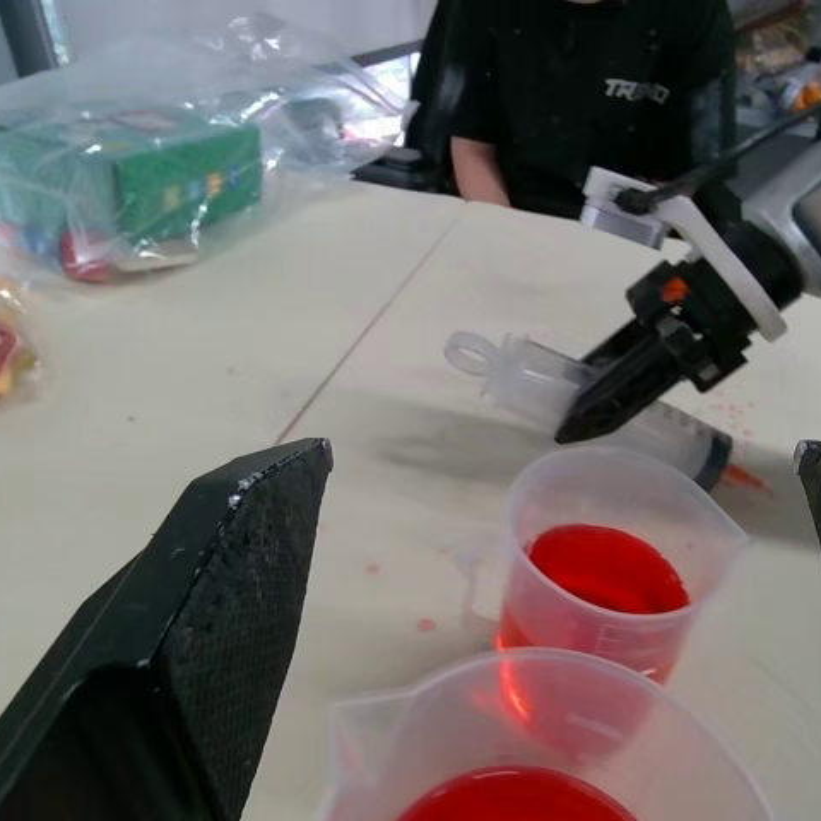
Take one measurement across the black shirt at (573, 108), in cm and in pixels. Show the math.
Actual size ≈ 34.8 cm
Edge pixels: (459, 108), (691, 108)
Apparent size = 691 − 459 = 232 px
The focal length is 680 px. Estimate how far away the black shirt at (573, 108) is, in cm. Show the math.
Distance = focal length × actual size ÷ apparent size = 680 × 34.8 ÷ 232 = 102.0 cm
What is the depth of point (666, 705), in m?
0.17
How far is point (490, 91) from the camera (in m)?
1.02
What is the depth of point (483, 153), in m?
1.06
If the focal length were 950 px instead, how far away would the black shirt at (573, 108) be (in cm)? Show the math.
Distance = focal length × actual size ÷ apparent size = 950 × 34.8 ÷ 232 = 142.5 cm
